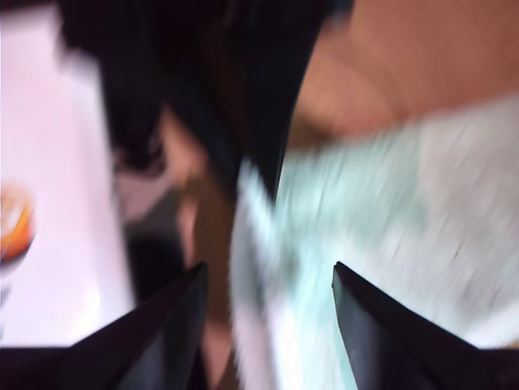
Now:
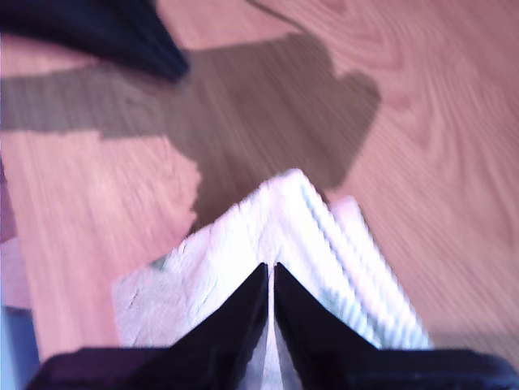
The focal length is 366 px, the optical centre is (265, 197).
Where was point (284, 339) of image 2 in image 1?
on the gripper
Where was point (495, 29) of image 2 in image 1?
out of view
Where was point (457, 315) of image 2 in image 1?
out of view
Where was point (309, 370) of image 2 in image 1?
on the gripper
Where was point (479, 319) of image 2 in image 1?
out of view
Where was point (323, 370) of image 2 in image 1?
on the gripper
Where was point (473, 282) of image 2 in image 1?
out of view
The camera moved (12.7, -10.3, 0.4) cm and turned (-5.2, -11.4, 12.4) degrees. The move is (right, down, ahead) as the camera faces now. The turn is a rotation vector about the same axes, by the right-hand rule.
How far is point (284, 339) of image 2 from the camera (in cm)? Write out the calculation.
In image 1: it moves with the camera, so can't triangulate
Estimated depth ~ 10.0 cm
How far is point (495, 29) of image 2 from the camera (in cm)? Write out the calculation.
In image 1: out of view, so can't triangulate
Estimated depth ~ 24.7 cm
